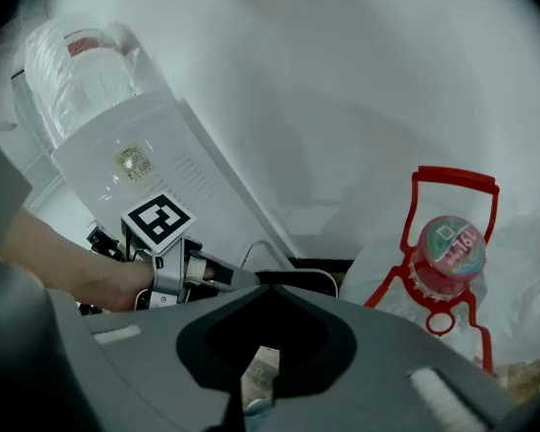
- Is the spot at (259, 126) more than 60 cm from where the picture was taken? Return a boolean.
- False
- The spot at (286, 227) vs the spot at (174, 131): is the first one nearer the camera? Return a boolean.
- False
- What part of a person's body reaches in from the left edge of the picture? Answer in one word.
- Arm
- Is the spot at (292, 174) nearer to the point the photo was taken from than the spot at (245, 278)? Return a boolean.
- False
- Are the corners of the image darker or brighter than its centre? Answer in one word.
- Darker
- What's the camera depth reading for the point at (149, 162)?
- Approximately 23.4 cm
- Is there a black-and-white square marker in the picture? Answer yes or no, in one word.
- Yes
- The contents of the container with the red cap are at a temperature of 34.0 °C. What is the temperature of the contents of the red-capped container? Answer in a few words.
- 34.0 °C
